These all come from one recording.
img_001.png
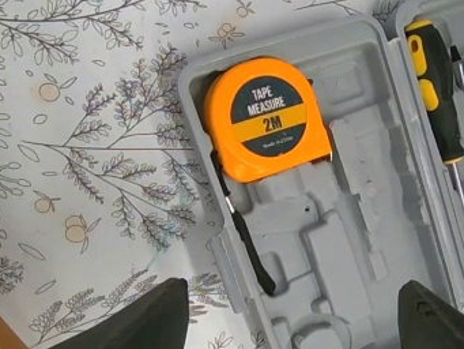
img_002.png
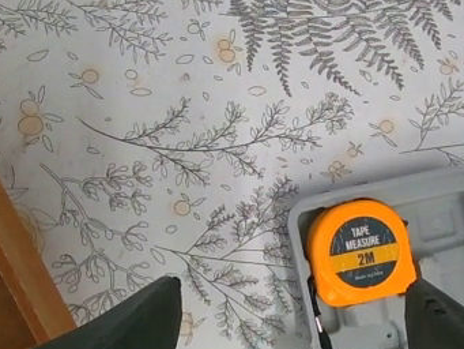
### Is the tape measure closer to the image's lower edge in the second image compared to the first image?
yes

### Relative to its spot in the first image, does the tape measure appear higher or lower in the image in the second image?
lower

